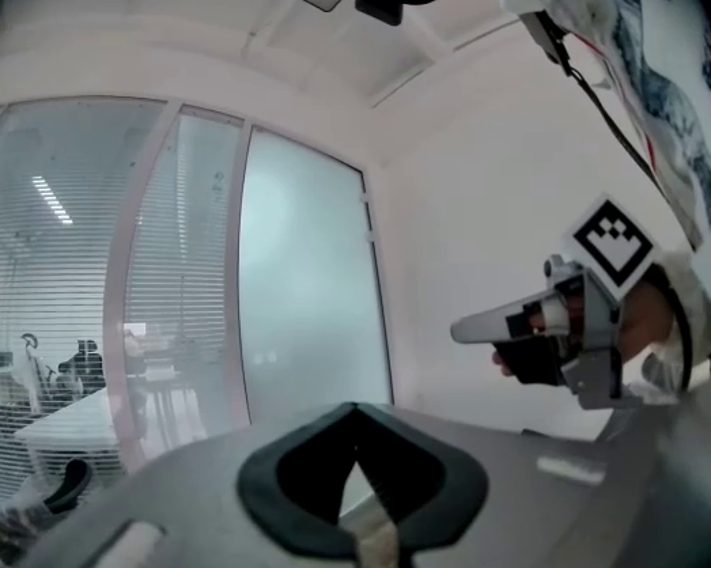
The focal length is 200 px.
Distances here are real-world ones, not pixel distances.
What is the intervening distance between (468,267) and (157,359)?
151.4cm

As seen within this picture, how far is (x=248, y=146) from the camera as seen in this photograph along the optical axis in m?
0.89

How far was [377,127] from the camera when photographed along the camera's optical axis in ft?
6.11

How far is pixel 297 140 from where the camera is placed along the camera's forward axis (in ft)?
3.66

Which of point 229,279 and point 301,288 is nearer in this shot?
point 229,279

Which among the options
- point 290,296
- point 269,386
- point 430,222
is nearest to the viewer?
point 269,386

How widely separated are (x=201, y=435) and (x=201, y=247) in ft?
2.27

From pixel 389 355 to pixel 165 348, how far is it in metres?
1.11

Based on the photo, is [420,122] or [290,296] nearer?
[290,296]

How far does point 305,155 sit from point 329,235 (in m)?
0.56

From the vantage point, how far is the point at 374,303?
124.0 cm

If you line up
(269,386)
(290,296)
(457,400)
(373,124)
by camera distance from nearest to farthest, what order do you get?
1. (269,386)
2. (290,296)
3. (457,400)
4. (373,124)

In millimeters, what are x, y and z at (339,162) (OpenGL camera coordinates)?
(-109, 871, -1360)

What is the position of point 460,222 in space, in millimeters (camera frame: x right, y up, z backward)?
(649, 391, -1193)

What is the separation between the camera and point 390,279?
4.424ft

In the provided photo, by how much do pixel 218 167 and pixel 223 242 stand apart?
0.38 m

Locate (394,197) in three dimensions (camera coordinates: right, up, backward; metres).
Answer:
(0.313, 0.686, -1.568)

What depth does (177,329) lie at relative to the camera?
1.802ft

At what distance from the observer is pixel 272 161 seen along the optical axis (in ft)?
3.25

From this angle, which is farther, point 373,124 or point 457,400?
point 373,124

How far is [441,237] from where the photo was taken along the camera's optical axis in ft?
4.20

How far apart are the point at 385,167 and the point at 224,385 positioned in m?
1.89

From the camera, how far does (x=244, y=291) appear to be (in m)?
0.75
